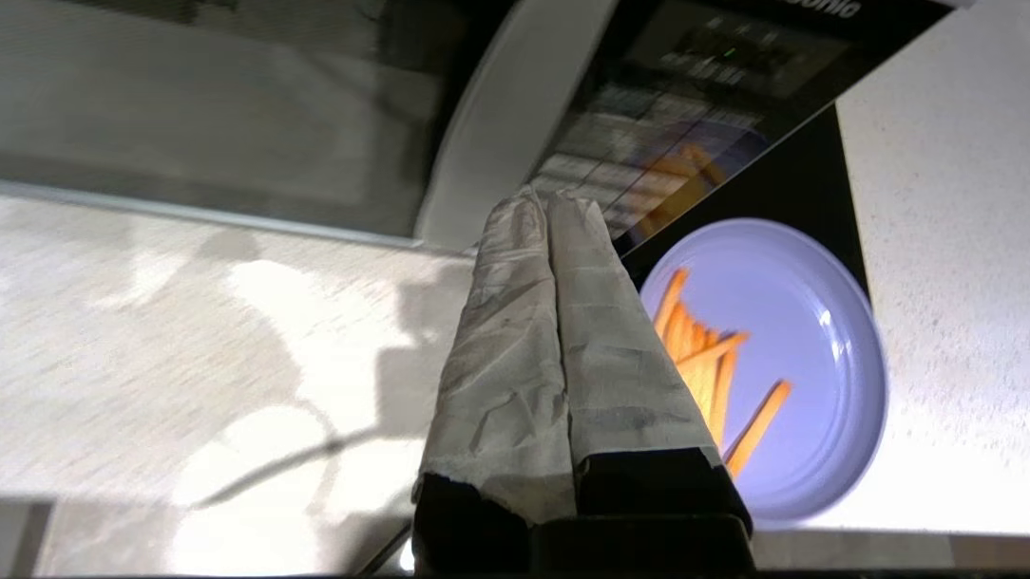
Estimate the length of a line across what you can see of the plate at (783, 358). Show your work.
True size ≈ 20.5 cm
Endpoints: (715, 223), (850, 489)
Size in the image = √((850 − 715)² + (489 − 223)²) = 298 px
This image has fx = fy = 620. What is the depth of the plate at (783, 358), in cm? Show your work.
Depth = focal length × true size / size in the image = 620 × 20.5 / 298 = 42.7 cm
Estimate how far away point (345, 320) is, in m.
0.388
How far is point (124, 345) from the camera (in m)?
0.350
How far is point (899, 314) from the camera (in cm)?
52.2
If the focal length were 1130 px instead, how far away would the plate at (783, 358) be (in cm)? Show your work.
Depth = focal length × true size / size in the image = 1130 × 20.5 / 298 = 77.7 cm
